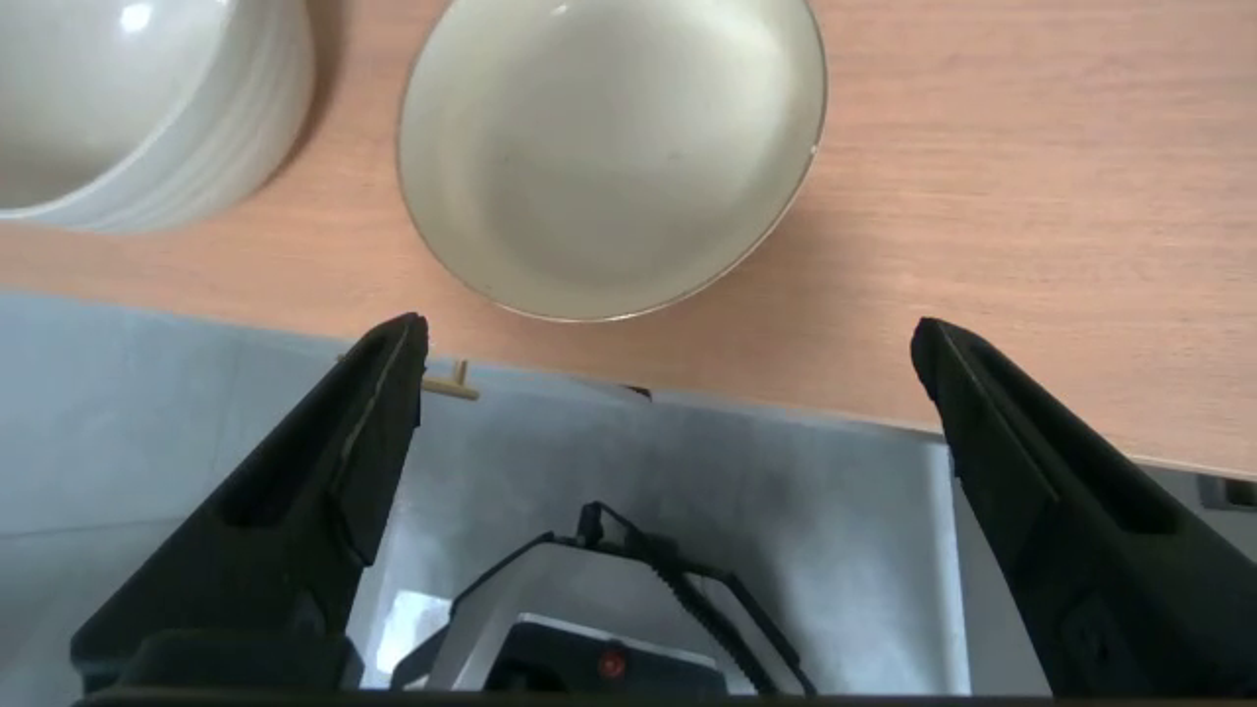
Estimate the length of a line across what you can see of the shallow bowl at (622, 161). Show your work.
True size ≈ 14.5 cm
Endpoints: (397, 161), (812, 161)
Apparent size = 812 - 397 = 415 px
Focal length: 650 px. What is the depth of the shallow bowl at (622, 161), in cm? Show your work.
Distance from the camera = focal length · true size / apparent size = 650 · 14.5 / 415 = 22.7 cm
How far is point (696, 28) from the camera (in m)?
0.233
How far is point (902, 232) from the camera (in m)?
0.211
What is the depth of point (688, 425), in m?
0.954
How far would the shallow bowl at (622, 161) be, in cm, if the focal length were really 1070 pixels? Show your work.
Distance from the camera = focal length · true size / apparent size = 1070 · 14.5 / 415 = 37.4 cm
